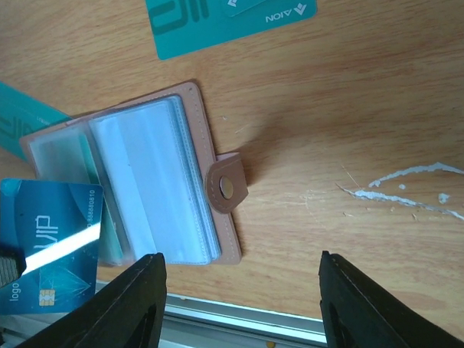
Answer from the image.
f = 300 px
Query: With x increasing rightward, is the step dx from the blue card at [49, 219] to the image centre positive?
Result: Yes.
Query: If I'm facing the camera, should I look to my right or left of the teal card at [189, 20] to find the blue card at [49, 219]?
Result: Right.
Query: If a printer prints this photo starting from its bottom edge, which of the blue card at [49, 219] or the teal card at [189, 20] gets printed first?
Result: The blue card.
